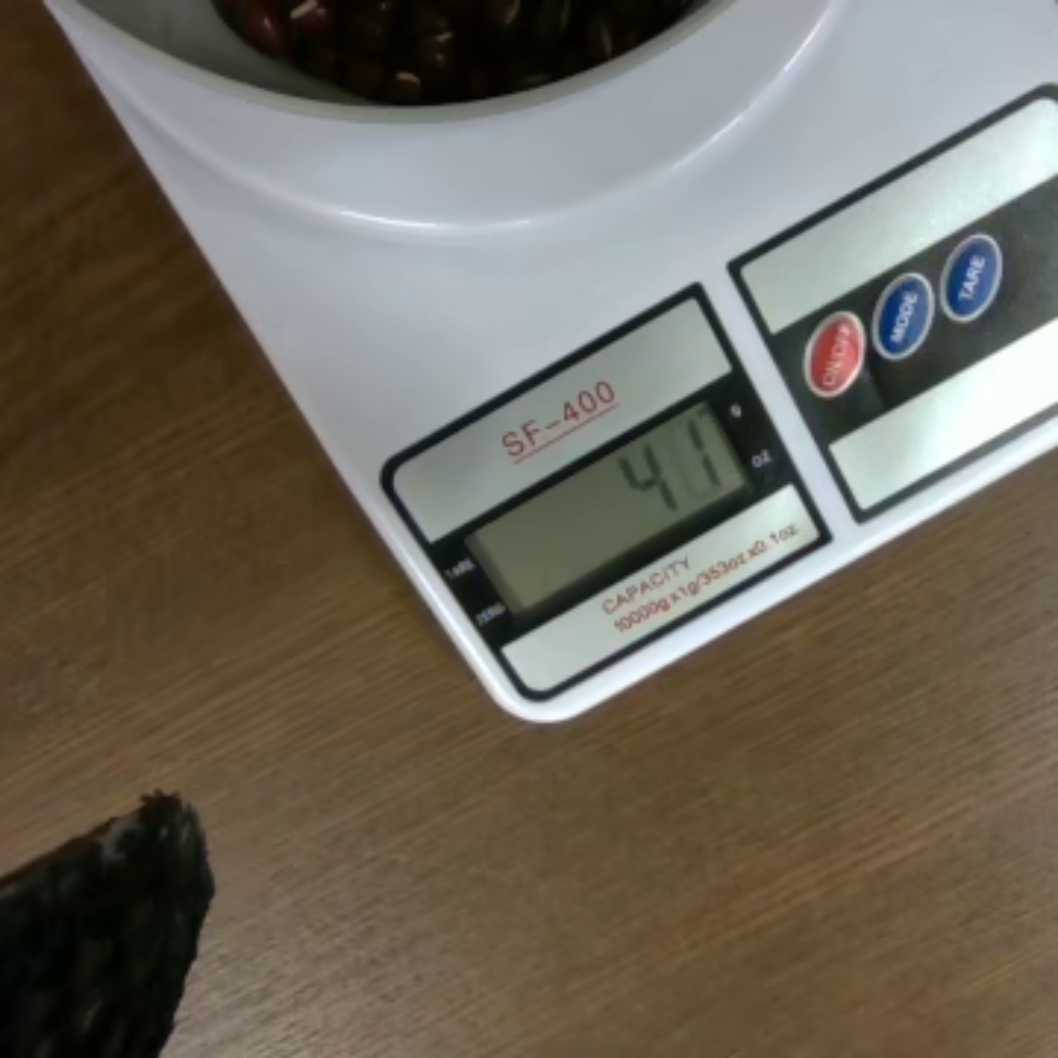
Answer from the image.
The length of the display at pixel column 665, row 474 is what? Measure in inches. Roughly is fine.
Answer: 2in
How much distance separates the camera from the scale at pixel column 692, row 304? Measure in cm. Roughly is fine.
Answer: 17cm
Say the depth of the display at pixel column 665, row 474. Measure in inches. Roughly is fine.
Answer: 7in
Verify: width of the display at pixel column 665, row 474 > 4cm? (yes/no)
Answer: No
